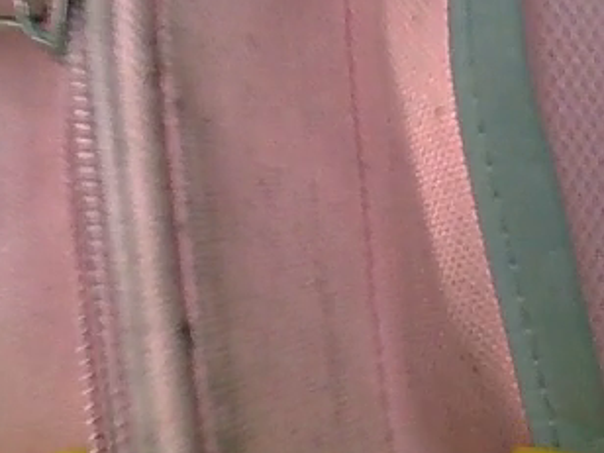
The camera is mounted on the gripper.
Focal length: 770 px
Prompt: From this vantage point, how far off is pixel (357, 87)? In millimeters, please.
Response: 109 millimeters

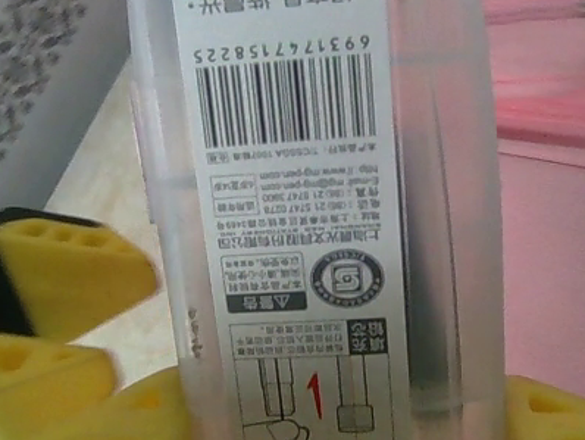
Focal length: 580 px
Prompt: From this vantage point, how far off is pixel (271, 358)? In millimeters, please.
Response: 72 millimeters

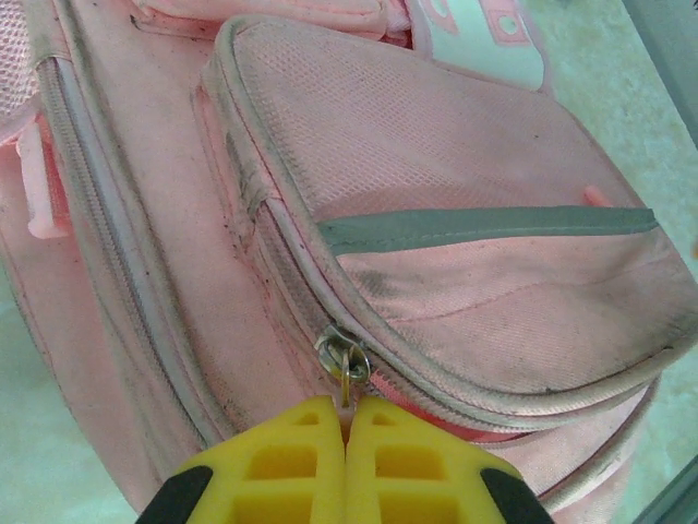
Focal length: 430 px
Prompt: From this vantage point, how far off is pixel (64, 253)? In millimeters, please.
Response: 162 millimeters

